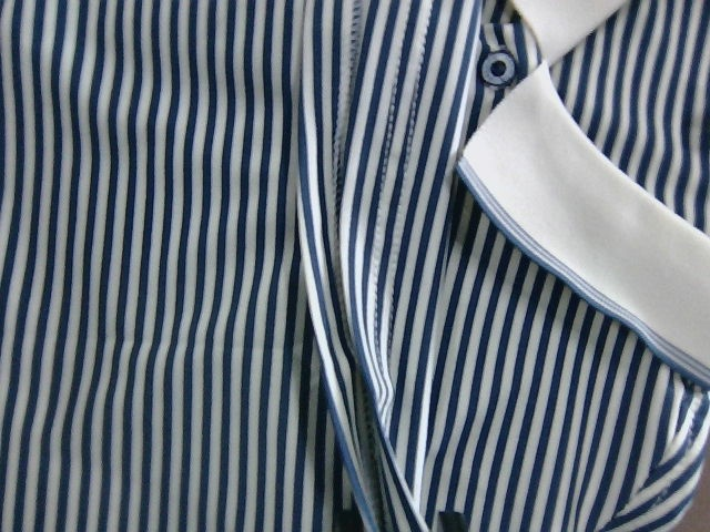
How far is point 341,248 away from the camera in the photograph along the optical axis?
0.155 metres

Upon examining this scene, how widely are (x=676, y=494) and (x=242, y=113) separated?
0.180m

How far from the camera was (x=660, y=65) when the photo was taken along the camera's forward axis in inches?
6.58

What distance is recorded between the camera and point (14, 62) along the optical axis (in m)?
0.160

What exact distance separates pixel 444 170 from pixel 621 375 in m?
0.085

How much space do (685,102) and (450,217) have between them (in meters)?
0.087

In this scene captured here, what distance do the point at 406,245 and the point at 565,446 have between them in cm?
8.0

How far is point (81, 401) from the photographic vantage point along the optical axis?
6.25 inches

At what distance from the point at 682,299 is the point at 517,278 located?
50 millimetres

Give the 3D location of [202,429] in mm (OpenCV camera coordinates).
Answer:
(-48, 51, 159)

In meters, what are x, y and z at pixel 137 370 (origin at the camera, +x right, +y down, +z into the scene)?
(-0.068, 0.033, 0.159)

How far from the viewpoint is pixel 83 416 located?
0.158 metres

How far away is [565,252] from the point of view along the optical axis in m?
0.158

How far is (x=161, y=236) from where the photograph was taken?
16.2cm

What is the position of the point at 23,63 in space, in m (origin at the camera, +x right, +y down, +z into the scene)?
(-0.104, -0.063, 0.159)

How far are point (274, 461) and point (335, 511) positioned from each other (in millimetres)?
24

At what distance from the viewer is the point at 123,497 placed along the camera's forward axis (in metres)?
0.157

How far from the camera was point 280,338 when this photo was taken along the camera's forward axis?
0.521ft
